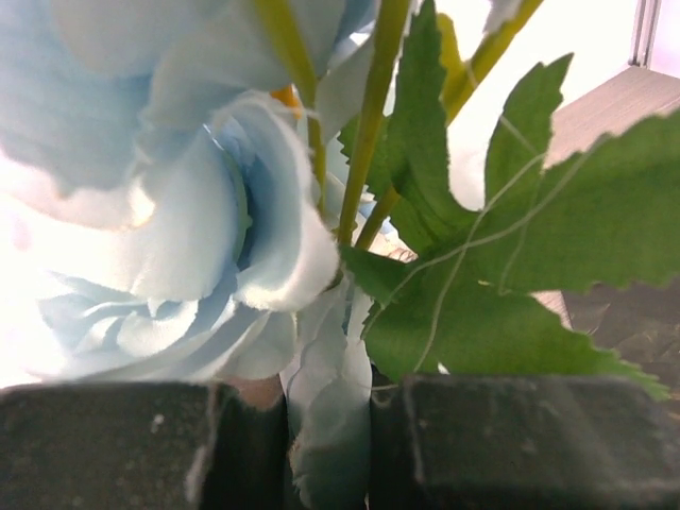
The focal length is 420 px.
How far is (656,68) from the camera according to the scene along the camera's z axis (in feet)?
2.836

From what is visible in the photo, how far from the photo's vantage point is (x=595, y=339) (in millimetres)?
550

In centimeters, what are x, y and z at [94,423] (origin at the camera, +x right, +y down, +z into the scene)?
(-1.9, 1.3, 3.2)

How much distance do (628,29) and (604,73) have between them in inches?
3.53

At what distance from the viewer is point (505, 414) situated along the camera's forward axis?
34mm

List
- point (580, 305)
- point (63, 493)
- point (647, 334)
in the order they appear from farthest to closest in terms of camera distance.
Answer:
point (580, 305) > point (647, 334) > point (63, 493)

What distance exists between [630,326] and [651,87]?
55.9 centimetres

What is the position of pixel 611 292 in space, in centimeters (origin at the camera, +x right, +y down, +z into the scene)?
(38.2, 5.0, 58.4)

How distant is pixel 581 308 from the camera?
23.03 inches

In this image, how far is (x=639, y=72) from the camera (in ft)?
2.826

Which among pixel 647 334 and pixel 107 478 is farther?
pixel 647 334

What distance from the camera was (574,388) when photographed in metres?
0.035

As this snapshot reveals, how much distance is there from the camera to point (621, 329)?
1.796 feet

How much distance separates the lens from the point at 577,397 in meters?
0.034

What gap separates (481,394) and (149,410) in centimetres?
2.9

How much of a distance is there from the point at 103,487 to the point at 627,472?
0.124 feet

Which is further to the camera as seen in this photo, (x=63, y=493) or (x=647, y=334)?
(x=647, y=334)
